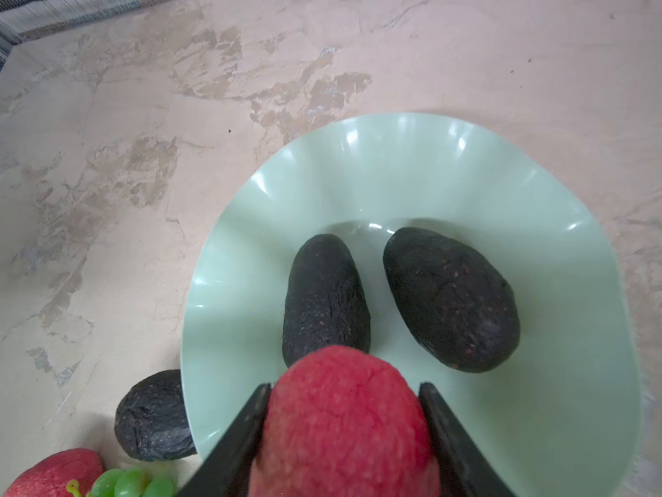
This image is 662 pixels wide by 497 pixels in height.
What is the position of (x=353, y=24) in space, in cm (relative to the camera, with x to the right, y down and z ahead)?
(2.5, -22.1, 29.1)

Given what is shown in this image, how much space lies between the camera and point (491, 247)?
0.531ft

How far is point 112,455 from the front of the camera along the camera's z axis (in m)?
0.24

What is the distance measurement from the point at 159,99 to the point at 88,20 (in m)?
0.27

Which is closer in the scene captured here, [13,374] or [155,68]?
[13,374]

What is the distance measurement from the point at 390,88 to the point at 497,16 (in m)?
0.11

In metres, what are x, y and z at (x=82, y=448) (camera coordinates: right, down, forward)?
(-0.193, 0.146, 0.230)

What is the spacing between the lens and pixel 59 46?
1.520 feet

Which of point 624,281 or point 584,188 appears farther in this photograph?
point 584,188

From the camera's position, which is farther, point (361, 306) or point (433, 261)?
point (361, 306)

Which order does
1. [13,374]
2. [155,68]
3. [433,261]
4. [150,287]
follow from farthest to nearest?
[155,68] → [13,374] → [150,287] → [433,261]

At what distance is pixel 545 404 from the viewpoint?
13.0cm

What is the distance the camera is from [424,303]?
14.5 cm

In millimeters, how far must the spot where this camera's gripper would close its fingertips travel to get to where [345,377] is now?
23

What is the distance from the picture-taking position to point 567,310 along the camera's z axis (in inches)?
5.02

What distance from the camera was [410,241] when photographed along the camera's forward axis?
0.17 meters

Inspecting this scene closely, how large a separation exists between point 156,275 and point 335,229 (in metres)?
0.18

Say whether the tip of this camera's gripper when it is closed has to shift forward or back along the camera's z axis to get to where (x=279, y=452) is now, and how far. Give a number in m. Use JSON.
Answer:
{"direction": "back", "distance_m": 0.026}

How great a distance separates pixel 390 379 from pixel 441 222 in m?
0.13

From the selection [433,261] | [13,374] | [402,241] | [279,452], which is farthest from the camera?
[13,374]

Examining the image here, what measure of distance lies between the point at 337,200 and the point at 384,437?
157 mm

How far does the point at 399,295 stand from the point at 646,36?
27.1 cm

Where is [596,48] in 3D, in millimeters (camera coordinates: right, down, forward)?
(210, -148, 208)

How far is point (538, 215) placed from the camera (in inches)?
5.45

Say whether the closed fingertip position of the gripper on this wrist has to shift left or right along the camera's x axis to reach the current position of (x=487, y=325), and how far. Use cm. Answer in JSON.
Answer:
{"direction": "right", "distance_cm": 6.9}

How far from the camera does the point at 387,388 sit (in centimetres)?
7.8

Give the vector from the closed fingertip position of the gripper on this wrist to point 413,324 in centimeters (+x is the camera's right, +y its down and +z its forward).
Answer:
(4.2, -1.0, 5.9)
